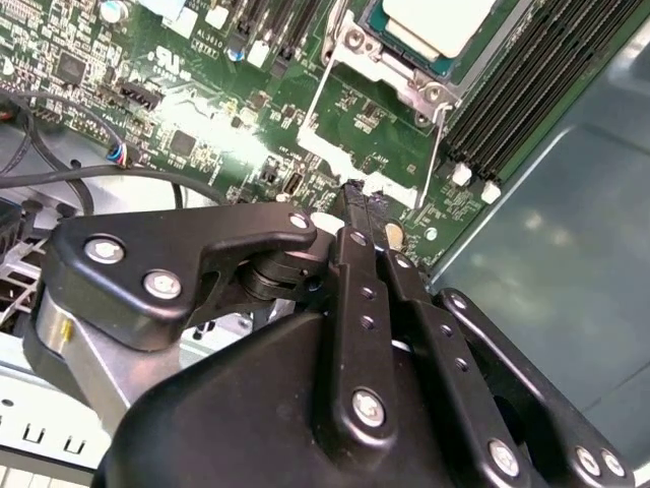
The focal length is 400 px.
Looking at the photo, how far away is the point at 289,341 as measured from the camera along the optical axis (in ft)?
0.256

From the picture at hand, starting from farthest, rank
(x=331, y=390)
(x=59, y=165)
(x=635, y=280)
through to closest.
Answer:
(x=59, y=165), (x=635, y=280), (x=331, y=390)

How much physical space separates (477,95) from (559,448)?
168 mm

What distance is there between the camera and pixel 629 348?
0.440 feet

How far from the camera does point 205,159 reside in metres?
0.212

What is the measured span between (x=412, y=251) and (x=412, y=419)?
178 millimetres

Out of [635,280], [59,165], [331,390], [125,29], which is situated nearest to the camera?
[331,390]

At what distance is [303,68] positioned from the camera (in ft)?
0.628

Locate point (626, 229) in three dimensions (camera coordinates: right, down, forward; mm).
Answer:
(117, -5, 154)

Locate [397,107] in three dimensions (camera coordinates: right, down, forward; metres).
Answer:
(0.038, -0.068, 0.203)

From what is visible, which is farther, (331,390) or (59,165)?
(59,165)

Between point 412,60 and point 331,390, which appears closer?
point 331,390

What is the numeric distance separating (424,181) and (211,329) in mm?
136

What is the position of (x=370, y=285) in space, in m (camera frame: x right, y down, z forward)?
(0.011, 0.011, 0.099)

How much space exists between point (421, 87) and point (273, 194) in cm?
9.4

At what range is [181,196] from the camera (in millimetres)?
227

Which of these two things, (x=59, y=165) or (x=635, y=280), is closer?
(x=635, y=280)

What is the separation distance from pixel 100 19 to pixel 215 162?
79 millimetres

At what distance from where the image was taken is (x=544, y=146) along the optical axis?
212mm

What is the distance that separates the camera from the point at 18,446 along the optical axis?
0.639 feet

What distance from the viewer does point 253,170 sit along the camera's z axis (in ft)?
0.709

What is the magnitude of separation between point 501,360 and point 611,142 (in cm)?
13.2

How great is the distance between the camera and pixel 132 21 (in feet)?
0.586
